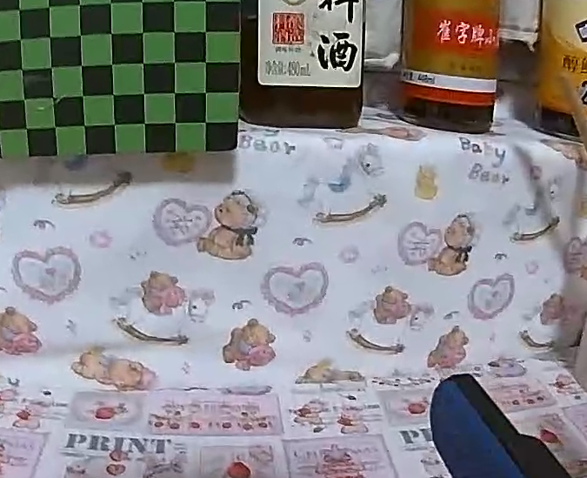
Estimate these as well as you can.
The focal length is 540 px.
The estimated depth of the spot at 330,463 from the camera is 24.7 centimeters.
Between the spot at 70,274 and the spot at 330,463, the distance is 16.2 centimeters.
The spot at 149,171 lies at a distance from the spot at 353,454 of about 17.3 centimeters.
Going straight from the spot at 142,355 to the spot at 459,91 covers 23.9 centimeters.
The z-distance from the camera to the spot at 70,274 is 25.4 centimeters.
